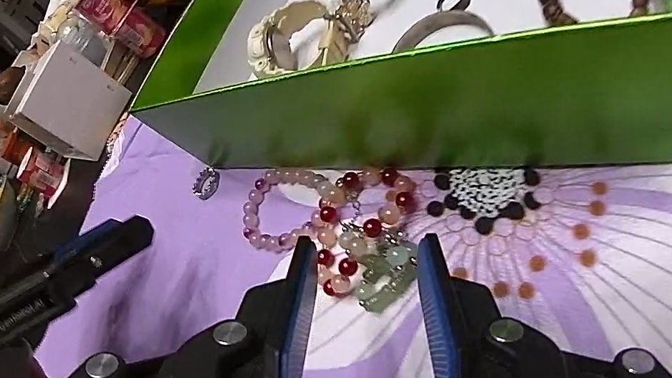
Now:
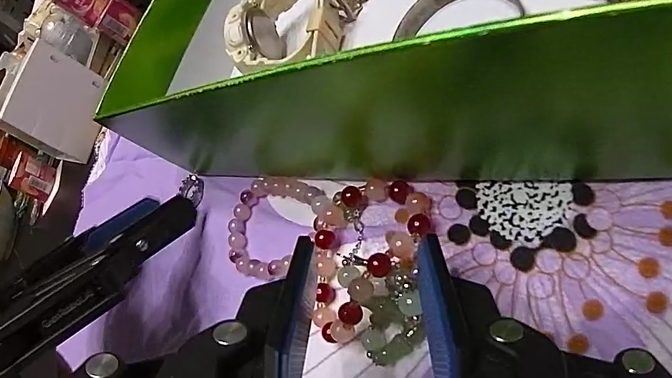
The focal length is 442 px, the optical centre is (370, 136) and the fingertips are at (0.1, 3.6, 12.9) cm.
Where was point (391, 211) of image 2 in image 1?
[382, 193]
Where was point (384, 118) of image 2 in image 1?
[379, 119]
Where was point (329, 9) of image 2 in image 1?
[337, 31]
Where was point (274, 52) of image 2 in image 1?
[287, 64]
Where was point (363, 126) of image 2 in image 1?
[362, 125]
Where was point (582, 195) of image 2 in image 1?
[531, 178]
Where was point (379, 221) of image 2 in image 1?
[372, 200]
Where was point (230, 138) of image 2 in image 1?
[247, 134]
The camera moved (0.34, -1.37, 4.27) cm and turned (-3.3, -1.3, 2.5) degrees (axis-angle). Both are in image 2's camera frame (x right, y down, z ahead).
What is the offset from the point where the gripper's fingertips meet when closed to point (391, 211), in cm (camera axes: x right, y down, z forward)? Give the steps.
Same point in image 1: (382, 193)
Lens distortion: small
Without the rotation = (382, 193) rotated by (3.3, 1.3, -2.5) degrees = (394, 167)
Disparity in y = 167 - 211 = -44 px
Pixels from centre = 167 - 136 = 31 px
Depth = (focal length * move down - pixels from centre * move ahead) / disparity = (442 * (-1.37) - 31 * 4.27) / (-44) = (-605.54 - 132.37) / (-44) = -737.91 / (-44) = 16.8 cm
Right of the camera = (x - centre x) * depth / focal length = (391 - 370) * 16.8 / 442 = 0.8 cm
Down from the camera = (y - centre y) * depth / focal length = (211 - 136) * 16.8 / 442 = 2.9 cm
Offset = (right, down, depth) - fingertips = (0.8, 2.9, 16.8) - (0.1, 3.6, 12.9) = (0.7, -0.7, 3.9) cm
If I closed now, would that point be between the fingertips? no
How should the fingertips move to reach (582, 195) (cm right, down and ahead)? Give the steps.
Same point in image 1: (531, 178)
Lens distortion: large, but it mostly cancels out here
Without the rotation = (531, 178) rotated by (3.3, 1.3, -2.5) degrees = (543, 145)
Disparity in y = 145 - 195 = -50 px
Pixels from centre = 145 - 136 = 9 px
Depth = (focal length * move down - pixels from centre * move ahead) / disparity = (442 * (-1.37) - 9 * 4.27) / (-50) = (-605.54 - 38.43) / (-50) = -643.97 / (-50) = 12.9 cm
Right of the camera: about 6.8 cm
Down from the camera: about 1.9 cm
Offset = (right, down, depth) - fingertips = (6.8, 1.9, 12.9) - (0.1, 3.6, 12.9) = (6.7, -1.7, 0.0) cm
If I closed now, would that point be between the fingertips? no
